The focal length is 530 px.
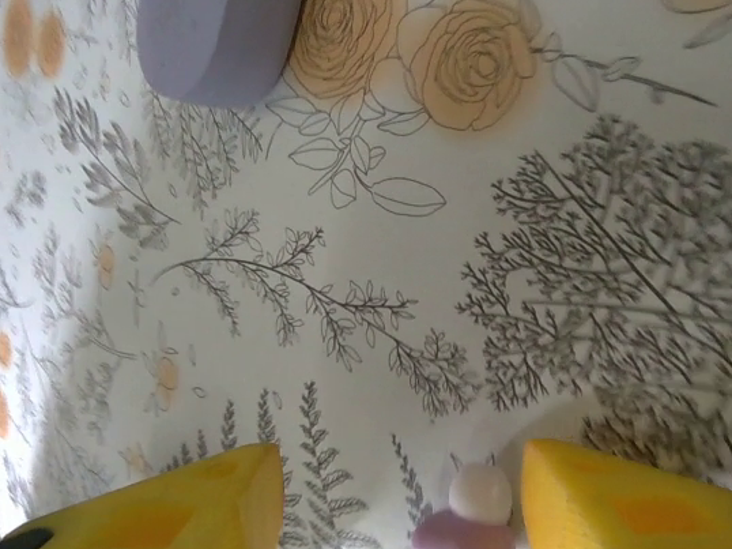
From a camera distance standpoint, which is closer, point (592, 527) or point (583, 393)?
point (592, 527)

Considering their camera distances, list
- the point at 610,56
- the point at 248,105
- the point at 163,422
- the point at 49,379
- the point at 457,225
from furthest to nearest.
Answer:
the point at 49,379 > the point at 163,422 > the point at 248,105 > the point at 457,225 > the point at 610,56

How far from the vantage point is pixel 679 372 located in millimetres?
85

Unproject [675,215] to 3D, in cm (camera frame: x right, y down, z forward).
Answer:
(5.1, -1.0, 8.4)

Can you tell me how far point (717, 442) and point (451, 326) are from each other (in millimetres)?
52

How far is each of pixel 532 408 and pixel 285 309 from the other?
0.073 meters

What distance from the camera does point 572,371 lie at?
9.7 cm

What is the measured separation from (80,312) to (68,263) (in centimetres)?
2.3

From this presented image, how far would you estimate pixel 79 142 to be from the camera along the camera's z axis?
22.5 cm

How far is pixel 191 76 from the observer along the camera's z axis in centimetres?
12.8

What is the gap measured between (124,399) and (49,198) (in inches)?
4.10

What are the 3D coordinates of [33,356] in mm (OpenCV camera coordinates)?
(-165, 41, 272)

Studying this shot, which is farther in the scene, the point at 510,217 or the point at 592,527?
the point at 510,217

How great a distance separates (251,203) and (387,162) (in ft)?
0.165

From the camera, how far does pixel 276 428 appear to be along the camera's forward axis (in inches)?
6.01

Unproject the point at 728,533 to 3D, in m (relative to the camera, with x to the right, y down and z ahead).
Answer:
(0.042, 0.030, 0.059)

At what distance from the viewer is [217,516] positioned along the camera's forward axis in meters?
0.068

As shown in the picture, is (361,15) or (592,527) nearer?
(592,527)

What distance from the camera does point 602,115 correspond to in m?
0.090

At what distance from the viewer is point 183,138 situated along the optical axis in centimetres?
17.5

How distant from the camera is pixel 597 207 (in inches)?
3.61

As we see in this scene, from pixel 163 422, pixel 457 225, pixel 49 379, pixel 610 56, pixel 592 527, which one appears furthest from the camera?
pixel 49 379

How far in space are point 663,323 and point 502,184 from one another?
0.127ft
